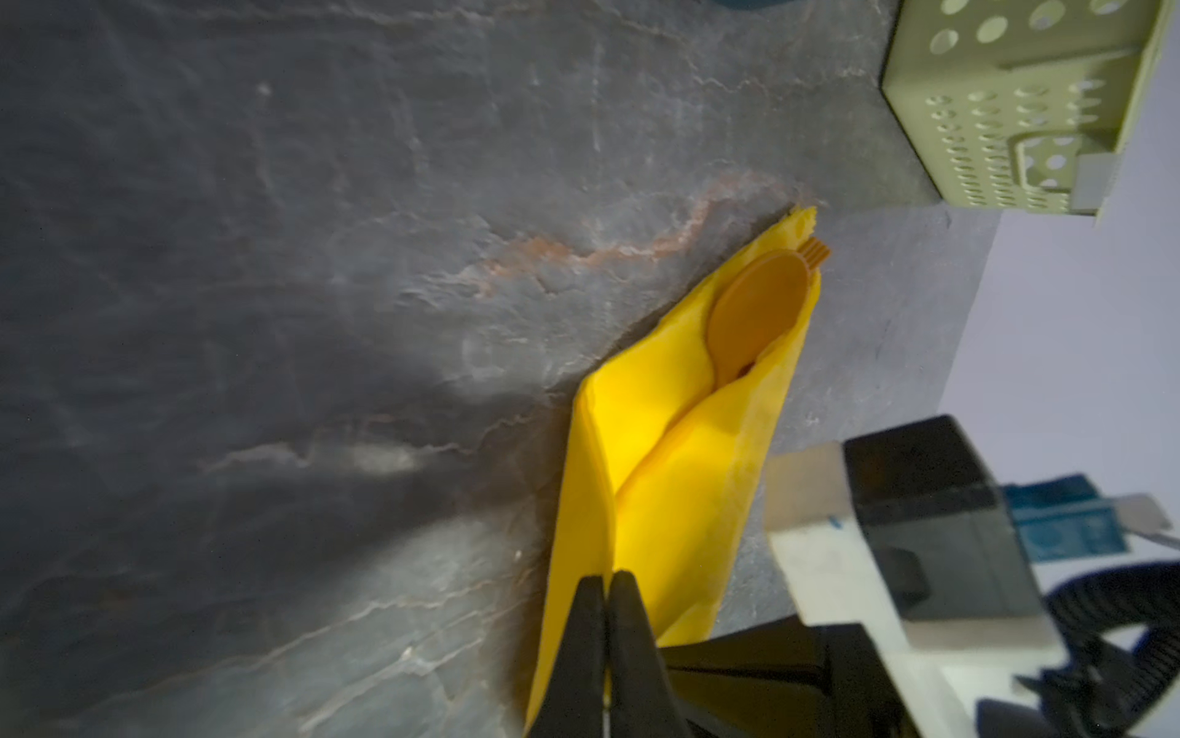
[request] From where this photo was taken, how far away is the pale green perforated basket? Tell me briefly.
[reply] Its depth is about 18.1 centimetres.
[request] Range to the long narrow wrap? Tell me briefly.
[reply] It's 14.8 centimetres away.
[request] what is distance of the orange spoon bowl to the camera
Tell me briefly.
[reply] I'd say 15.0 centimetres.
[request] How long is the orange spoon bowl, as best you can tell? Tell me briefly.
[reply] Maybe 4.6 centimetres.
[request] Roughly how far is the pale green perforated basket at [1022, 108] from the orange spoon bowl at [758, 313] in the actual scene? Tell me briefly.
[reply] About 15.9 centimetres.
